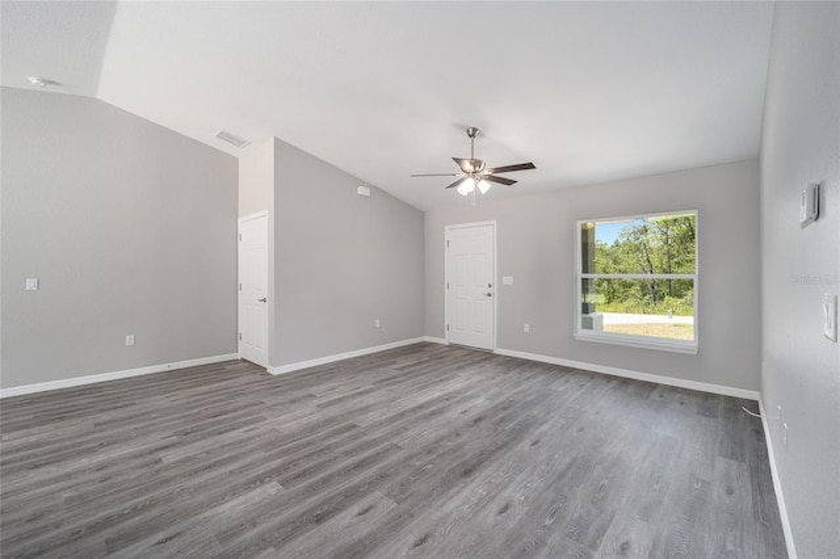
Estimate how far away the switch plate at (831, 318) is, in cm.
98.9
